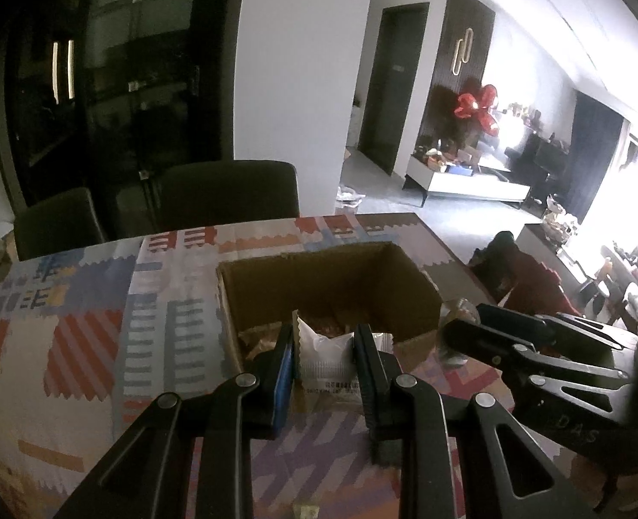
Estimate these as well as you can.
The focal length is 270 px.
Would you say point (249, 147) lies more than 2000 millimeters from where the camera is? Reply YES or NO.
NO

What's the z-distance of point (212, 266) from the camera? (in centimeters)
Maybe 48.7 centimeters.

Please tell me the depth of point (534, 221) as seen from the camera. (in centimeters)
The depth is 268.3 centimeters.

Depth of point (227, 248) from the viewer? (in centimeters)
About 53.1 centimeters.

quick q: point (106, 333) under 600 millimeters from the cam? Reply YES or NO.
YES

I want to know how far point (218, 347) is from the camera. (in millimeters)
Approximately 363 millimeters.

